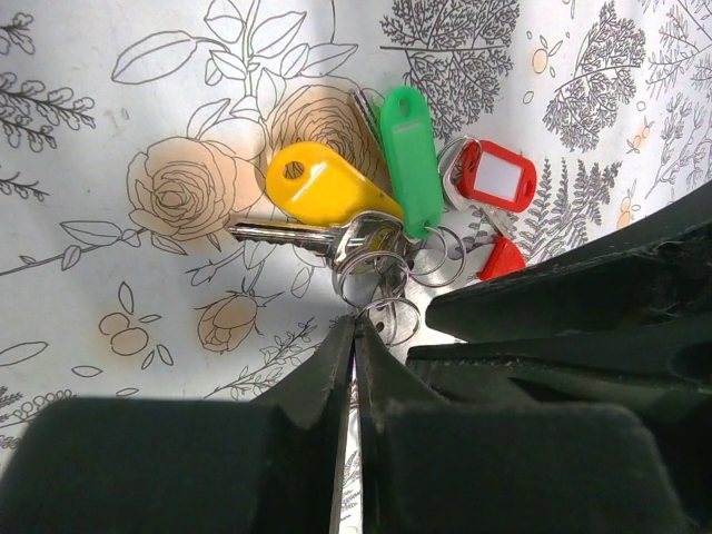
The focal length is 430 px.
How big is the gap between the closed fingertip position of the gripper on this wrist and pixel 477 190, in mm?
69

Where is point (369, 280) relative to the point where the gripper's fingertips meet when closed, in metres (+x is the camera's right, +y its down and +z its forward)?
(0.008, -0.016, 0.000)

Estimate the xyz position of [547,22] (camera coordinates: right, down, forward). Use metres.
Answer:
(0.071, -0.094, 0.161)

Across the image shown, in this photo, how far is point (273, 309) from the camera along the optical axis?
0.133m

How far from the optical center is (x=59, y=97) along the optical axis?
8.9 centimetres

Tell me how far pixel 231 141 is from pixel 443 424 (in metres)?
0.098

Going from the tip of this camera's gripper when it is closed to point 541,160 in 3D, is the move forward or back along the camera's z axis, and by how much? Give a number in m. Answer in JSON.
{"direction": "forward", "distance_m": 0.035}

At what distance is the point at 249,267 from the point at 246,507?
0.320 ft

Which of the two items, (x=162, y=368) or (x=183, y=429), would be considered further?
(x=162, y=368)

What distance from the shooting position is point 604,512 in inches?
1.18

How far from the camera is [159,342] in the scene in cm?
11.6

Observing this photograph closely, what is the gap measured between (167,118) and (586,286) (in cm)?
11.7

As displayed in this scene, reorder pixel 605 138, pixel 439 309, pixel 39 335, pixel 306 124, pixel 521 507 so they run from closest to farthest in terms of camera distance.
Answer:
pixel 521 507 < pixel 39 335 < pixel 306 124 < pixel 439 309 < pixel 605 138

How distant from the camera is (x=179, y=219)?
11.0 centimetres

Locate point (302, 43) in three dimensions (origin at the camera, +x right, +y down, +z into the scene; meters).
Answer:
(-0.015, -0.060, 0.113)

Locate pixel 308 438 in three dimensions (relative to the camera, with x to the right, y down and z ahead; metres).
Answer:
(-0.005, 0.017, 0.045)

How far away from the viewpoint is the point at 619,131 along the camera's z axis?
0.211 metres

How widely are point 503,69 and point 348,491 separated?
176 millimetres

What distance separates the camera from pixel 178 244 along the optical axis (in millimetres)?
112

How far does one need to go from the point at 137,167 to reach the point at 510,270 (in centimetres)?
14.7

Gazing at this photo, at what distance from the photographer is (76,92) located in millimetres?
90

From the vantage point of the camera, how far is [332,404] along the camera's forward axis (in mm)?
78

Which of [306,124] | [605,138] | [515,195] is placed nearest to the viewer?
[306,124]

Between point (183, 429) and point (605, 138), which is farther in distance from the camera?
point (605, 138)

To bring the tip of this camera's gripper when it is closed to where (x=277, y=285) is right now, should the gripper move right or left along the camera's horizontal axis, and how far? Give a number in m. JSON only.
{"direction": "left", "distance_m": 0.021}

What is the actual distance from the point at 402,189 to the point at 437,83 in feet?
0.127

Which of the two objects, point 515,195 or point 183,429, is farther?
point 515,195
